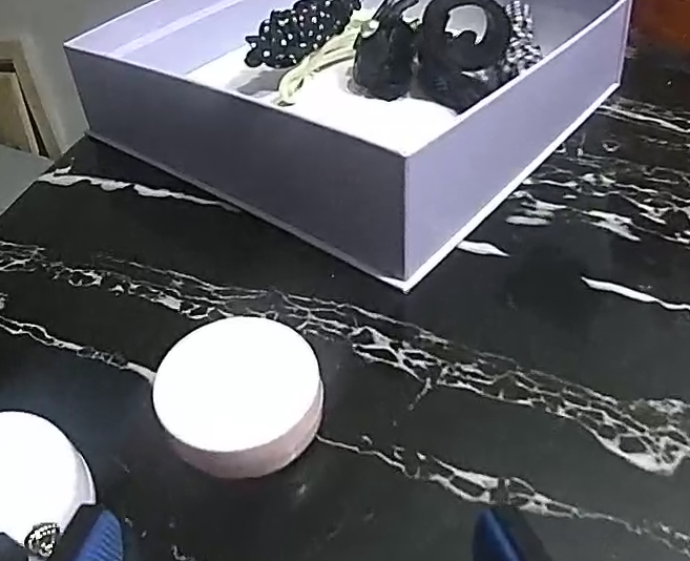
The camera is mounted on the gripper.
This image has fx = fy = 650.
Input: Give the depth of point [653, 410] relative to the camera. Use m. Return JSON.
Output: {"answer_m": 0.196}
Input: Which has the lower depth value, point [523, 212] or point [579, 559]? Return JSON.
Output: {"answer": "point [579, 559]"}
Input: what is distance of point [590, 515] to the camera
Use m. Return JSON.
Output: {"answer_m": 0.171}
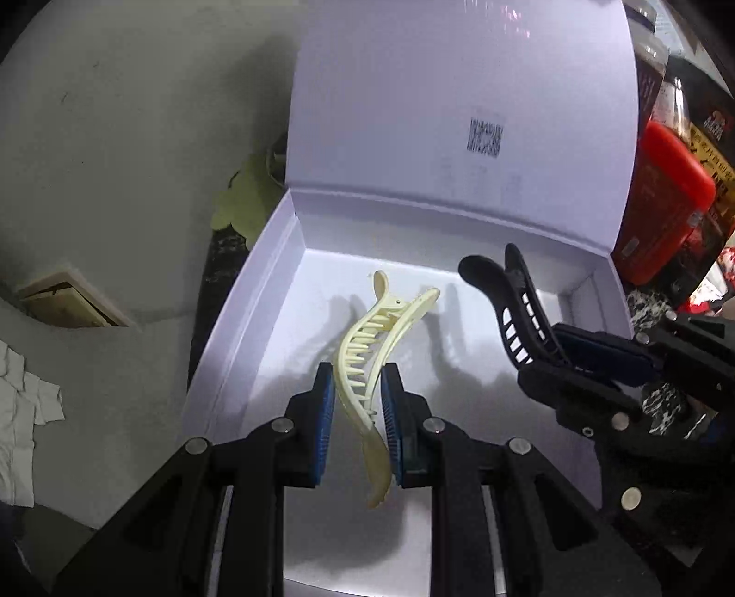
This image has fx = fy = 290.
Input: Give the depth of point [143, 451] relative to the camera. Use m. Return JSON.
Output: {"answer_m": 0.337}
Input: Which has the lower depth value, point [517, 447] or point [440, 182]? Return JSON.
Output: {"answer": "point [517, 447]"}
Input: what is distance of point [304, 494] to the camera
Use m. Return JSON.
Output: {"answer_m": 0.123}
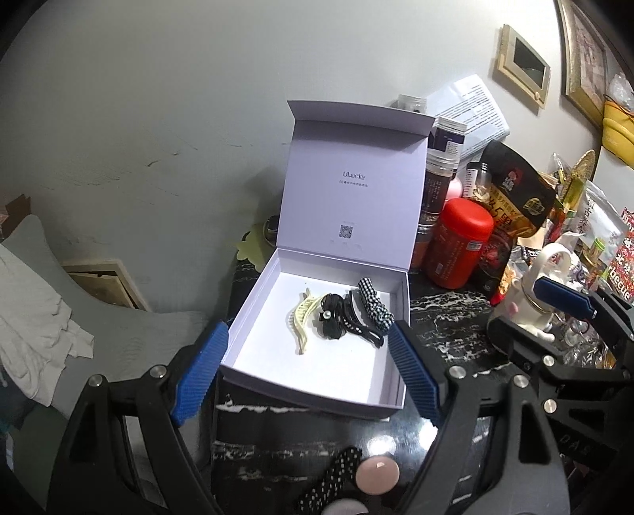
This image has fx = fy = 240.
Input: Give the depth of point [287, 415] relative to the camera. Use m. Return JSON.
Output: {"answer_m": 0.254}
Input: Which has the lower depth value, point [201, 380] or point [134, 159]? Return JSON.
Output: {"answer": "point [201, 380]"}
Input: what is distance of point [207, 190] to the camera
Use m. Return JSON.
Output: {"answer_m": 0.502}
